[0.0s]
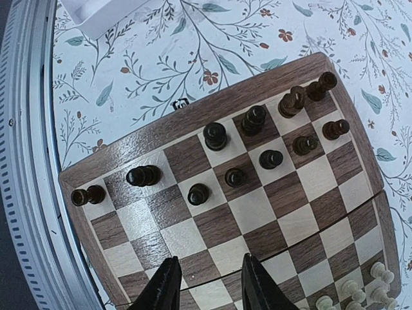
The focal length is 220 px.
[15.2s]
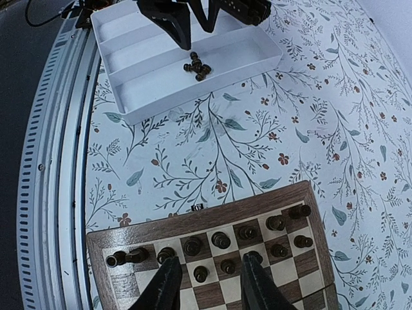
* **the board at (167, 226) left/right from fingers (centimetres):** 4.5 to the left
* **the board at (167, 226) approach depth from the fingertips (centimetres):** 11.6
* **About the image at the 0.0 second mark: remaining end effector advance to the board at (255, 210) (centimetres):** 7.0
